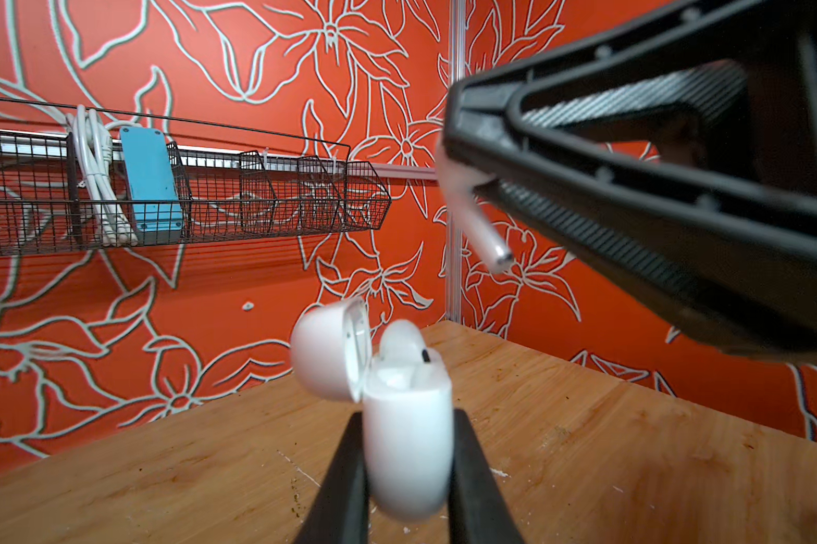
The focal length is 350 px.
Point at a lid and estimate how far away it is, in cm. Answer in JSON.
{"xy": [329, 341], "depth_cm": 8.4}
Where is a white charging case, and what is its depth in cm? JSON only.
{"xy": [398, 402], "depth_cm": 7.3}
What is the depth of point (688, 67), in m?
0.072
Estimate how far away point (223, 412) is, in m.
0.567
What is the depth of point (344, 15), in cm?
76.1
